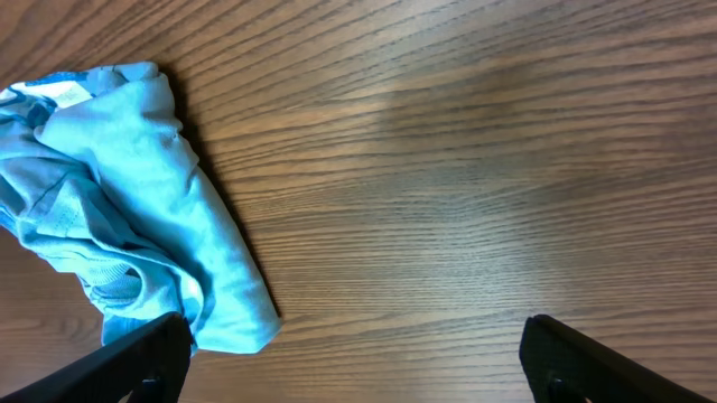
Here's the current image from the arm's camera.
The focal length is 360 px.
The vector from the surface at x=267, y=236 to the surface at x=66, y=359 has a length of 0.389 meters.
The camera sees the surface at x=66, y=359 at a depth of 0.456 meters.
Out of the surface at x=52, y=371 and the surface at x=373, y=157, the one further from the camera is the surface at x=52, y=371.
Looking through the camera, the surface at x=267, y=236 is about 0.278 meters away.
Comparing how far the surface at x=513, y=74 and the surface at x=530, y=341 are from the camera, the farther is the surface at x=513, y=74.
